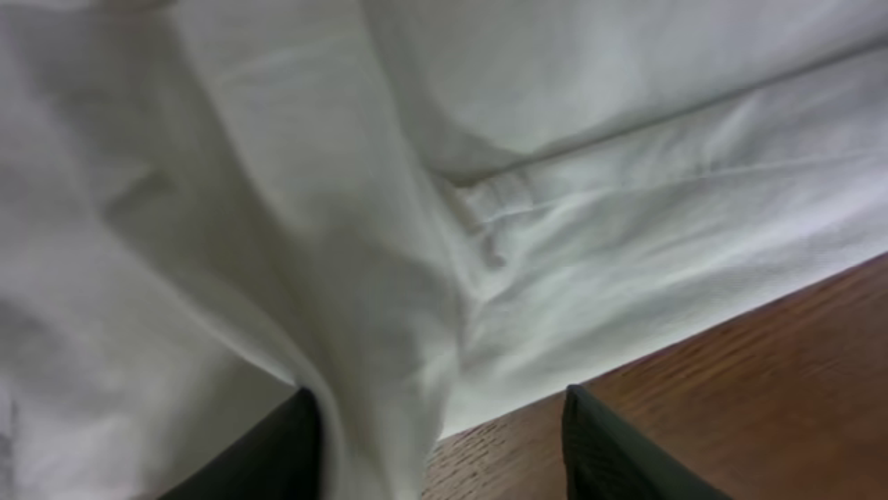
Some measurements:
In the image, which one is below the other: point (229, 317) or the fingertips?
The fingertips.
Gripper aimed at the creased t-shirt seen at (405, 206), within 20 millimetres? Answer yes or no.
No.
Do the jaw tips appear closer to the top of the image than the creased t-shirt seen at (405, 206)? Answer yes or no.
No.
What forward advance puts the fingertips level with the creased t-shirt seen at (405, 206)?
Approx. 36 millimetres.
